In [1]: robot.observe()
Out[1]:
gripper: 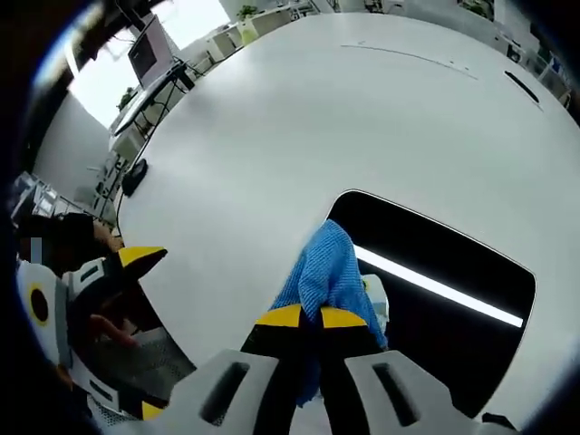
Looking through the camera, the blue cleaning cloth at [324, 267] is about 10.2 centimetres away.
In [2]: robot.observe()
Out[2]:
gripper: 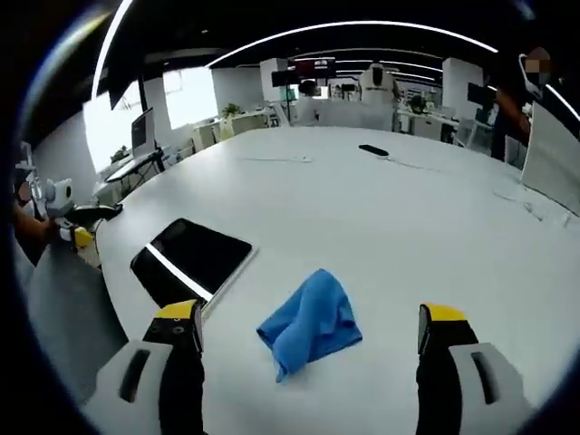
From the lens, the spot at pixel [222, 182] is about 46.2 centimetres away.
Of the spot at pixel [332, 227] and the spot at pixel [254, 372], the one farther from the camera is the spot at pixel [332, 227].
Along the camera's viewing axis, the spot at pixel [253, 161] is 56.4 centimetres out.
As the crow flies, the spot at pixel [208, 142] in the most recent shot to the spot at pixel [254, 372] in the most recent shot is 409.8 centimetres.
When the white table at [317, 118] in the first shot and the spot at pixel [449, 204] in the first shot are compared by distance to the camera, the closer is the spot at pixel [449, 204] in the first shot.
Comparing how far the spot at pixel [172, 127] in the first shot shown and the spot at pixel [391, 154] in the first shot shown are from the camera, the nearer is the spot at pixel [391, 154] in the first shot shown.
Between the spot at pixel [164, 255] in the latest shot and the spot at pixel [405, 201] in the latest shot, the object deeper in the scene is the spot at pixel [405, 201] in the latest shot.
